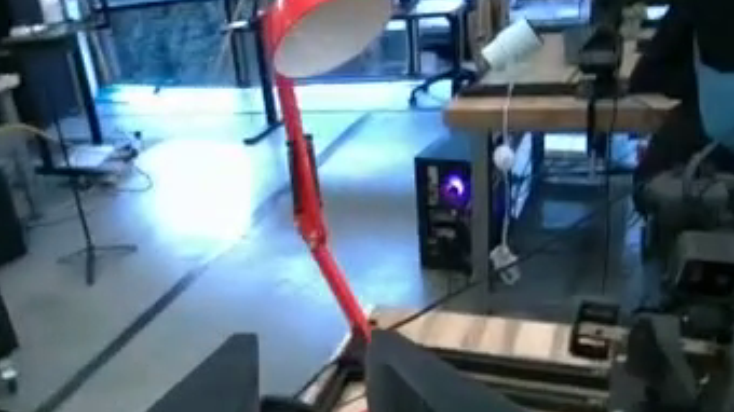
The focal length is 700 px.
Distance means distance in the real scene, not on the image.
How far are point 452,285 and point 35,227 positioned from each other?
252.1 cm

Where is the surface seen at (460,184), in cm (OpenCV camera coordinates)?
(34.9, -8.0, 280.5)

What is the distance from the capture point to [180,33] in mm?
5022

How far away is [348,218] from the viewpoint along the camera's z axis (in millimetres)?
3541

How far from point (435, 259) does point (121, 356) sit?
4.340ft

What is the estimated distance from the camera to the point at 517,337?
97.7 centimetres

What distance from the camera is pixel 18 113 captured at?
168.71 inches

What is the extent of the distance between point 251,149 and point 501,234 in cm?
275.4

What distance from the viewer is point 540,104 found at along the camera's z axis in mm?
2017

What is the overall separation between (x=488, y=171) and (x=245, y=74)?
328.2 cm

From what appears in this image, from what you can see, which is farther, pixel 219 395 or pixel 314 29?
pixel 314 29

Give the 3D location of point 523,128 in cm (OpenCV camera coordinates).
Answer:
(42.1, -21.2, 204.1)

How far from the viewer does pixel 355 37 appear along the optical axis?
2.215 ft

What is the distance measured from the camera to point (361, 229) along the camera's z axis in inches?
133.25

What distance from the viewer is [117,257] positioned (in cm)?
338.8

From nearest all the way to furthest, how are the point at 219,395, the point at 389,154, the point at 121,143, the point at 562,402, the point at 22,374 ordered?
the point at 219,395 < the point at 562,402 < the point at 22,374 < the point at 389,154 < the point at 121,143

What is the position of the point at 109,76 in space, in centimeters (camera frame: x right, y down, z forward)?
(-201.0, -101.5, 526.2)

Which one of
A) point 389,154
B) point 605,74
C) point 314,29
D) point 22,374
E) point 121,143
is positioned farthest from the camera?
point 121,143

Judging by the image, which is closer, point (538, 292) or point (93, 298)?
point (538, 292)

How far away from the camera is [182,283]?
3075mm

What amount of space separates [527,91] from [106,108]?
4.181m

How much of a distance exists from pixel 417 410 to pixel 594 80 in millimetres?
2064

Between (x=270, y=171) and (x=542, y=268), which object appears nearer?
(x=542, y=268)
